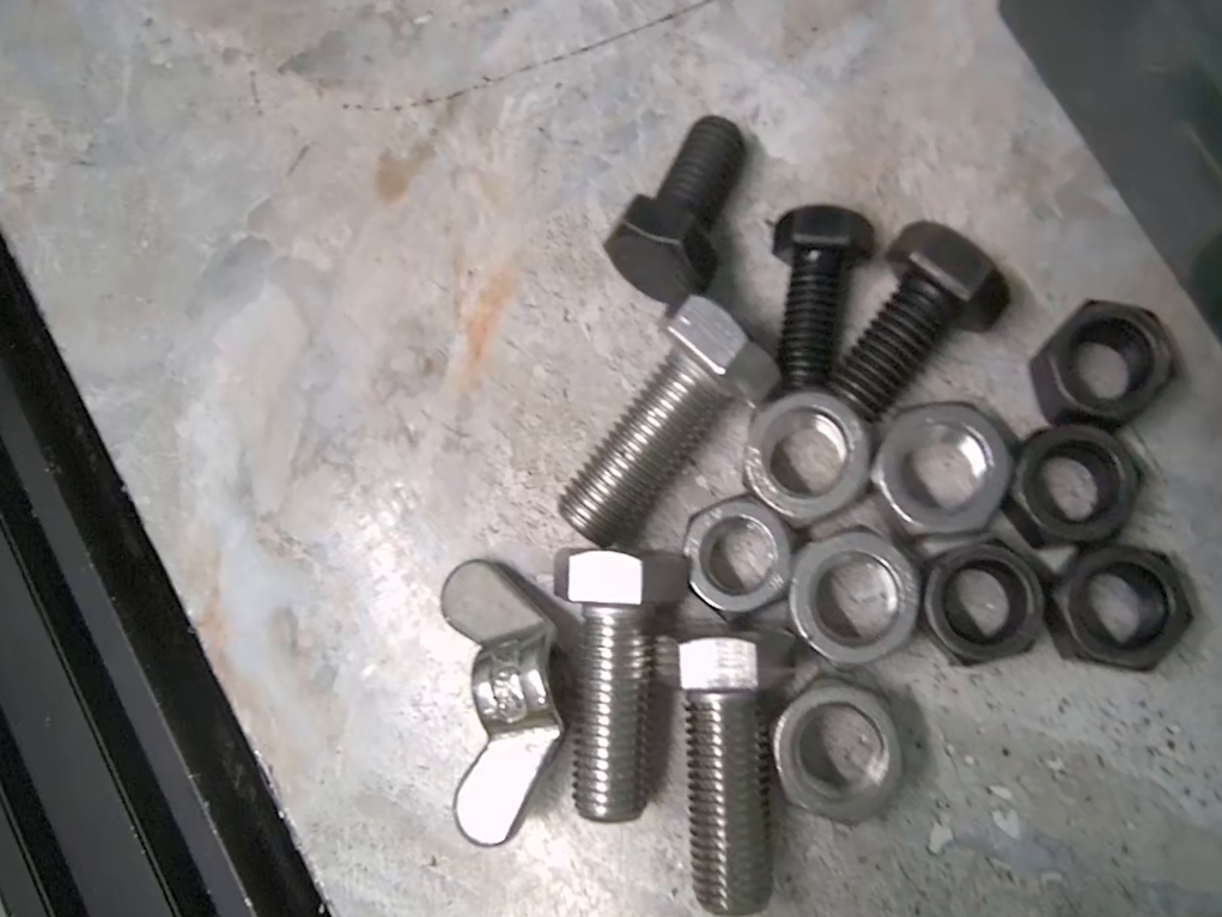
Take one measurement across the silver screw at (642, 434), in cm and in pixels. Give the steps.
Real span ≈ 4.9 cm
Edge pixels: (564, 517), (742, 331)
Span in the image = √((742 - 564)² + (517 - 331)²) = 257 px
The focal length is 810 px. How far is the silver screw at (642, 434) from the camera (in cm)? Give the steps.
Depth = focal length × real span / span in the image = 810 × 4.9 / 257 = 15.4 cm
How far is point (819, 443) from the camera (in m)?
0.164
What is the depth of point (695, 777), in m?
0.155
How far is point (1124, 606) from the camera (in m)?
0.155
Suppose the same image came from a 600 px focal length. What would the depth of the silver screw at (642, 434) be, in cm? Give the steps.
Depth = focal length × real span / span in the image = 600 × 4.9 / 257 = 11.4 cm
